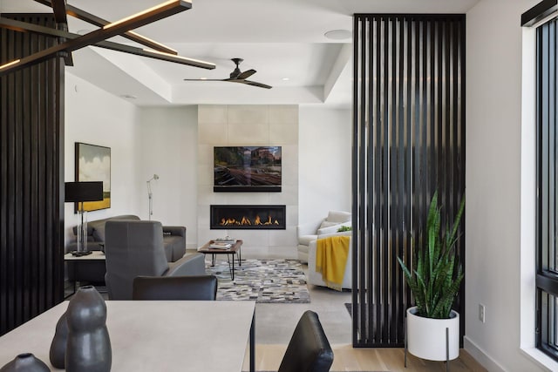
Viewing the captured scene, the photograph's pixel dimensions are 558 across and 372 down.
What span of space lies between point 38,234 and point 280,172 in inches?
179

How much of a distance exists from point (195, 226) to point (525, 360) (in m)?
6.21

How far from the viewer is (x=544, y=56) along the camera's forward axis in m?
2.42

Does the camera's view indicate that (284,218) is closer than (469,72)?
No

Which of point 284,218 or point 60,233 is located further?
point 284,218

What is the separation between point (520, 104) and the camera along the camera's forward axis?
2488mm

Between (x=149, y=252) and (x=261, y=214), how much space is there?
401 cm

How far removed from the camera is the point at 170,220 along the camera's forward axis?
786 cm

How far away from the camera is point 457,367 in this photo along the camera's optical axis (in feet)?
9.48

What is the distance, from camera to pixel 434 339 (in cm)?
272

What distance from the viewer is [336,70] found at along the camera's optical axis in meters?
5.59

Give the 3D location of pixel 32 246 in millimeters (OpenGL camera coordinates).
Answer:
(-1873, -458, -3273)

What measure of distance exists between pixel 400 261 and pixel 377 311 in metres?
0.55

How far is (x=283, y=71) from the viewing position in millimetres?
6227

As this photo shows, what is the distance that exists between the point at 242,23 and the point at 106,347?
9.19 feet

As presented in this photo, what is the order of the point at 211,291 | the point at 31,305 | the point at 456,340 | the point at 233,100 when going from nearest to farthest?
the point at 211,291 → the point at 456,340 → the point at 31,305 → the point at 233,100

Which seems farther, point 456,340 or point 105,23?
point 456,340

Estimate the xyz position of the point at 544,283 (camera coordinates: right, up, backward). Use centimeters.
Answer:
(146, -54, -236)

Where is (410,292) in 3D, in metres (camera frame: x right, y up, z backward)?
(1.00, -0.81, -3.29)

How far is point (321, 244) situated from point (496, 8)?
3002 mm

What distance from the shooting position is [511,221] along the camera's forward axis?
260 centimetres

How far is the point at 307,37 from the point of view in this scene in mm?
3742

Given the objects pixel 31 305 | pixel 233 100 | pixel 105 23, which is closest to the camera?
pixel 105 23
